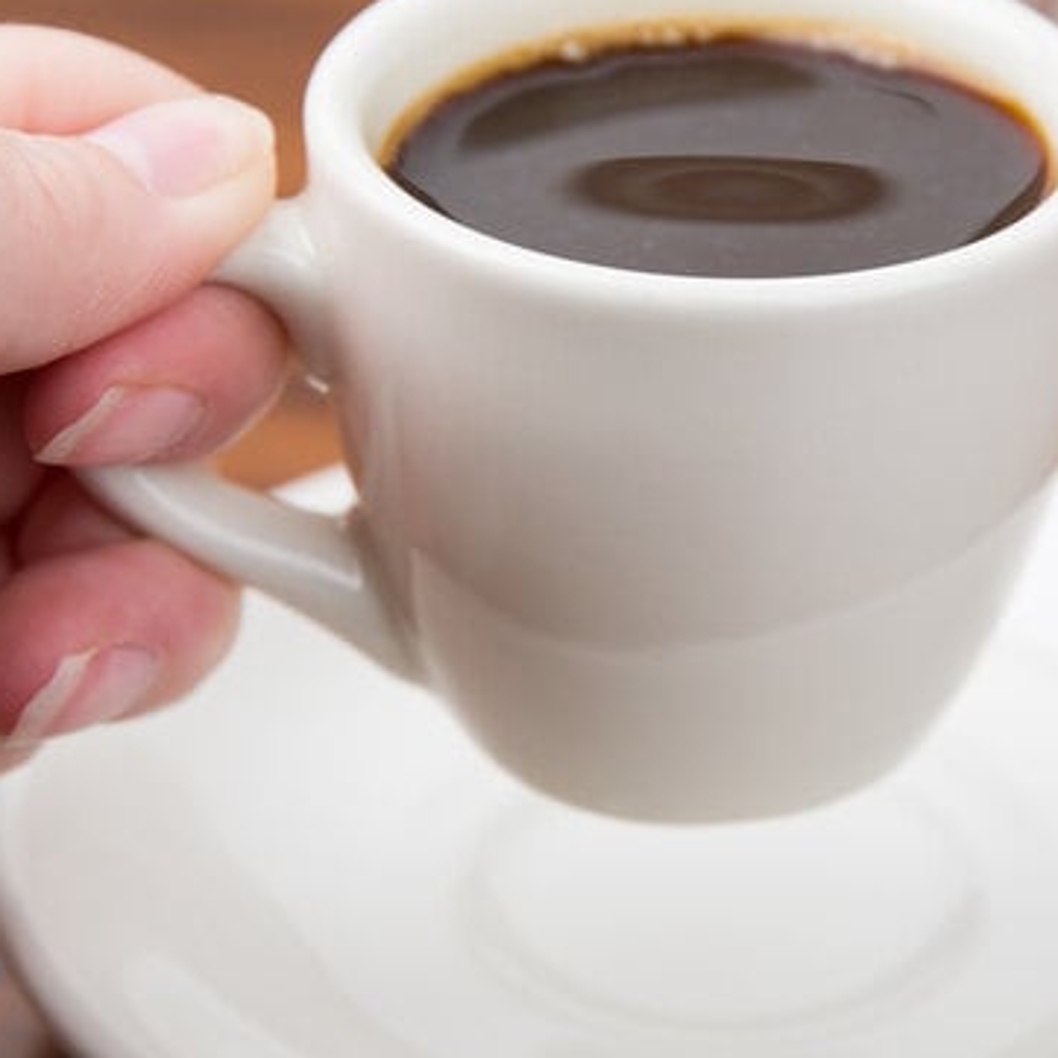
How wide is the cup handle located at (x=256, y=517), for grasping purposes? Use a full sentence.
The cup handle located at (x=256, y=517) is roughly 20 millimeters across.
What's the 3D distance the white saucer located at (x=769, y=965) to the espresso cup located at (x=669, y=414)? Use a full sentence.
The distance separating the white saucer located at (x=769, y=965) and the espresso cup located at (x=669, y=414) is roughly 61 millimeters.
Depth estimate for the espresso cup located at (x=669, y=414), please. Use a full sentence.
The range from the camera to the espresso cup located at (x=669, y=414) is 333 millimeters.
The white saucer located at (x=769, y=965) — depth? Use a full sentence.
Measured from the camera, the white saucer located at (x=769, y=965) is 374 millimeters away.
